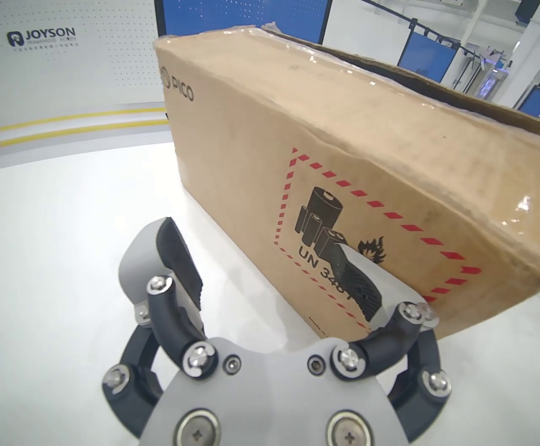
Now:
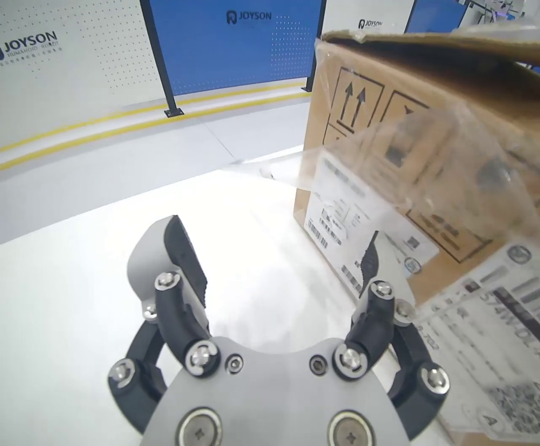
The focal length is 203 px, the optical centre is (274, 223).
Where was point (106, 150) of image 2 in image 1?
[105, 140]
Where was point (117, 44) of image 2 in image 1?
[129, 47]
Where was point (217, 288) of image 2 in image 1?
[165, 202]
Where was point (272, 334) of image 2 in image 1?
[193, 227]
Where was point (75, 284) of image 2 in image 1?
[68, 190]
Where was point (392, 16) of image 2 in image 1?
[385, 50]
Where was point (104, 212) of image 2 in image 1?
[97, 155]
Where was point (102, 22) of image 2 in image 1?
[119, 26]
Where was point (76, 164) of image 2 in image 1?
[76, 150]
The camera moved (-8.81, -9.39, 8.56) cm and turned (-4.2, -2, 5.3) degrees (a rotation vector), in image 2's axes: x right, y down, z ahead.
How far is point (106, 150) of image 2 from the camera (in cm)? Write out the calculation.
In image 1: (105, 140)
Lens distortion: too large to triangulate
Depth by eye ≈ 132.1 cm
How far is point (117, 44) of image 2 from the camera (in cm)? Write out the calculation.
In image 1: (129, 47)
Lens distortion: too large to triangulate
Depth by eye ≈ 120.6 cm
